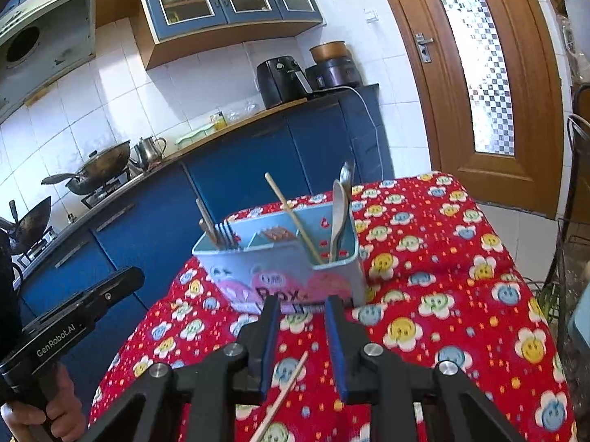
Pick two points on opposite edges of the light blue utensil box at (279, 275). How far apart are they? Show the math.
Real size ≈ 12.4 cm
Edges: (270, 213), (286, 313)
Apparent size = √((286 − 270)² + (313 − 213)²) = 101 px
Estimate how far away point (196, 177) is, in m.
0.780
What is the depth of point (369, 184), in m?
0.531
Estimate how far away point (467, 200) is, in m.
0.369
